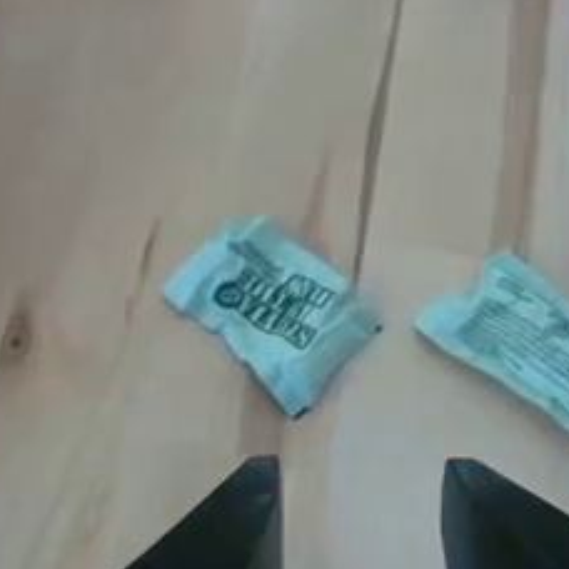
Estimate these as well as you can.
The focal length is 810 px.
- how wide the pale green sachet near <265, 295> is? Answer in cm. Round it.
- 3 cm
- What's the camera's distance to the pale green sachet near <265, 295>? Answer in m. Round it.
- 0.21 m
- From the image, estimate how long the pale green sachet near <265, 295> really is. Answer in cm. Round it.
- 5 cm
